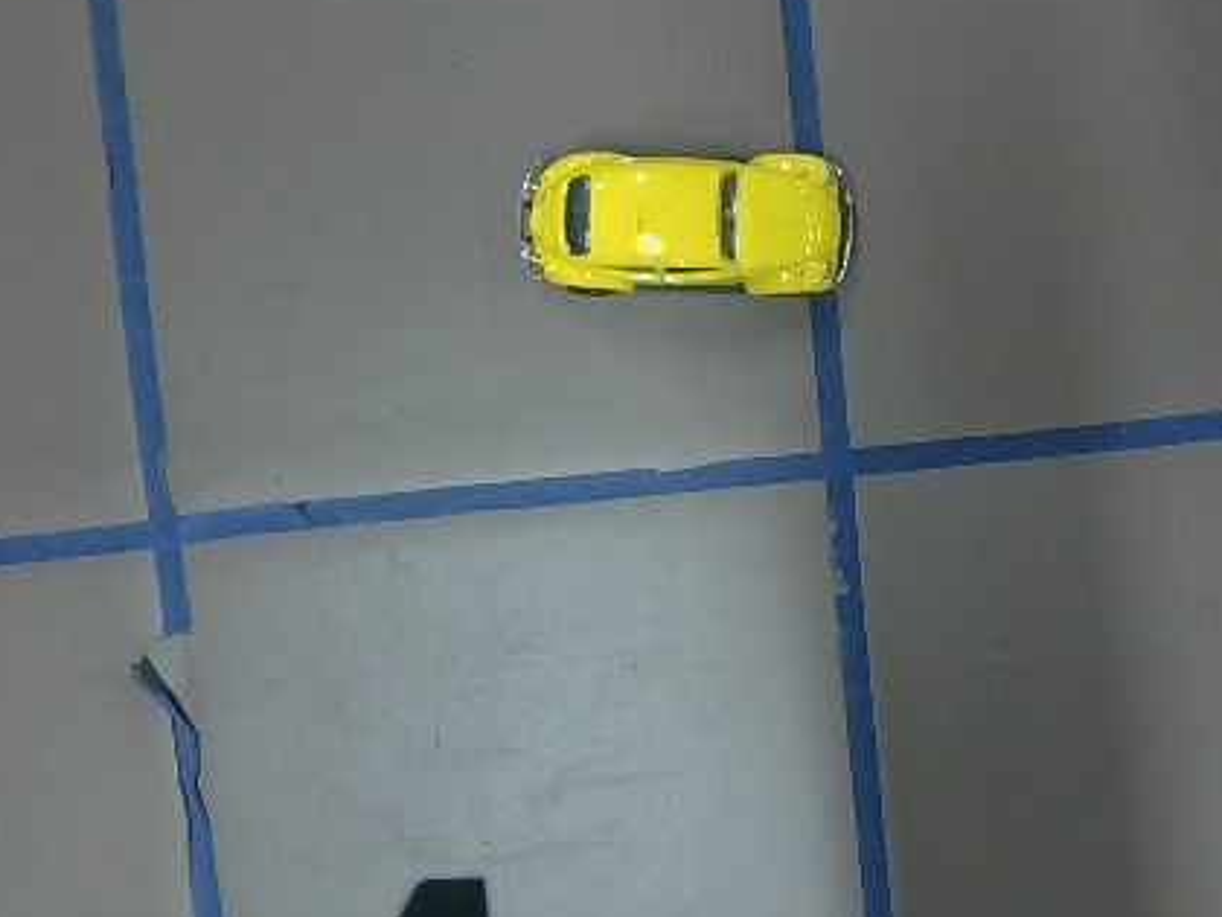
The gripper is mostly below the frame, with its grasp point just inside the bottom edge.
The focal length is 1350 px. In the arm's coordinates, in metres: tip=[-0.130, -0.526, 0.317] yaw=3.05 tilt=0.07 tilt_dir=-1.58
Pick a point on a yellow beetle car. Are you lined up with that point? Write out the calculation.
Yellow beetle car: at (612, 219)
Going straight down, the gripper lands at: (825, 550)
Offset right in the image ≈ -0.071 m
Offset up in the image ≈ 0.116 m
Image right, in the arm's axes = (cos(yaw), sin(yaw)) = (cos(3.05), sin(3.05)) = (-0.996, 0.091)
Image up, in the arm's axes = (-sin(yaw), cos(yaw)) = (-0.091, -0.996)
Move = offset right × image right + offset up × image up = -0.071 × (-0.996, 0.091) + 0.116 × (-0.091, -0.996) = (0.060, -0.122) m
Goal = tip + move = (-0.130, -0.526) + (0.060, -0.122) = (-0.070, -0.648) m
Length of the move = √(0.060² + (-0.122)²) = 0.136 m
Lined up (within 0.02 m)? 0.136 ≥ 0.02, so no
